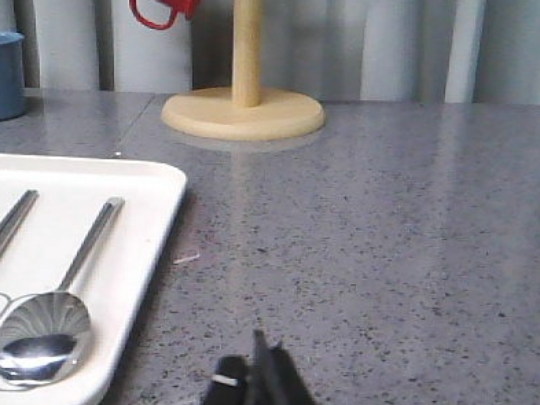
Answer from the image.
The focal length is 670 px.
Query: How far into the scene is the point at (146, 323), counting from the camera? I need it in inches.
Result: 11.7 in
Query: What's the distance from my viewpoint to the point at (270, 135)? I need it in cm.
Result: 56.1 cm
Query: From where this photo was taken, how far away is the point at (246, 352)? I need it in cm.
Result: 28.0 cm
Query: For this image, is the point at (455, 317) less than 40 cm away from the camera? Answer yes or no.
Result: yes
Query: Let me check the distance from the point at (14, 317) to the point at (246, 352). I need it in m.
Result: 0.097 m
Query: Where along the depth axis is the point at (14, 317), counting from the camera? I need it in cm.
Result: 27.5 cm
